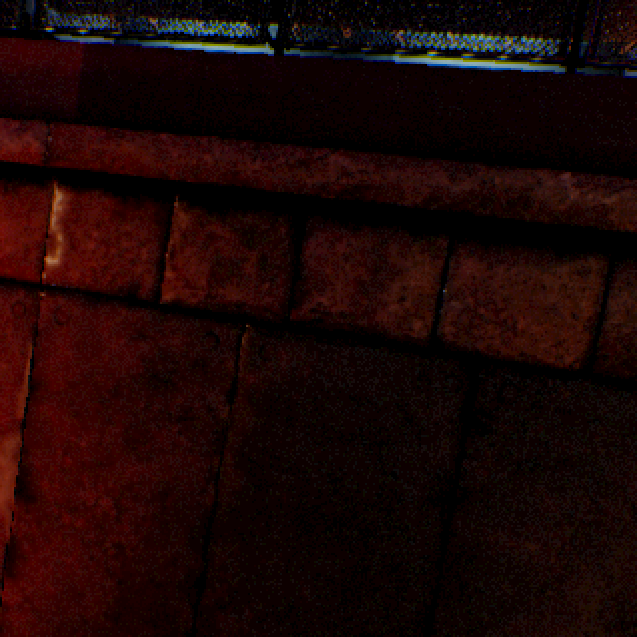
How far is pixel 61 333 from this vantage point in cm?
592

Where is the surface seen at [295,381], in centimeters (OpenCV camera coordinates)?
(-21, 56, 549)

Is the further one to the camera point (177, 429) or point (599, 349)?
point (177, 429)

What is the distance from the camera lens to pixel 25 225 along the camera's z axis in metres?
6.03

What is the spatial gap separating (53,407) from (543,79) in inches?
201

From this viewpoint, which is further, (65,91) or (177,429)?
(65,91)

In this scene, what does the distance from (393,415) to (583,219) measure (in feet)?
6.74

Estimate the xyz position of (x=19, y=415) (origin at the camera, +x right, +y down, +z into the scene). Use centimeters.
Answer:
(-290, 95, 595)

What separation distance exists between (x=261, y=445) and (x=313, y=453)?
0.47 meters

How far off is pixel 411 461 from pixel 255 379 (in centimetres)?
151

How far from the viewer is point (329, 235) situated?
5.50 m

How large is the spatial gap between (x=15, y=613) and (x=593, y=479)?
5.43 meters

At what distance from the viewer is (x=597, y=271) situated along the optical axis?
5.11m

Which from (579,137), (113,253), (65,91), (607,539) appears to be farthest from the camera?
(65,91)

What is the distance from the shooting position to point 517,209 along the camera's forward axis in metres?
5.08

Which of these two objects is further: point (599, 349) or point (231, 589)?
point (231, 589)

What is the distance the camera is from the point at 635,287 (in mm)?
5054

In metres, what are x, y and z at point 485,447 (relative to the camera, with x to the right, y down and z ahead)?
(1.34, 1.06, 5.18)

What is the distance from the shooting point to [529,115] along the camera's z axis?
5491 mm

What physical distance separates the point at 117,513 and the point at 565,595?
12.9 feet

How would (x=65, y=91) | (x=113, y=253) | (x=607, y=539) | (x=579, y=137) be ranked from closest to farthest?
(x=607, y=539) → (x=579, y=137) → (x=113, y=253) → (x=65, y=91)

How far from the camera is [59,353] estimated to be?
5911mm

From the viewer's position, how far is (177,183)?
5.63 meters
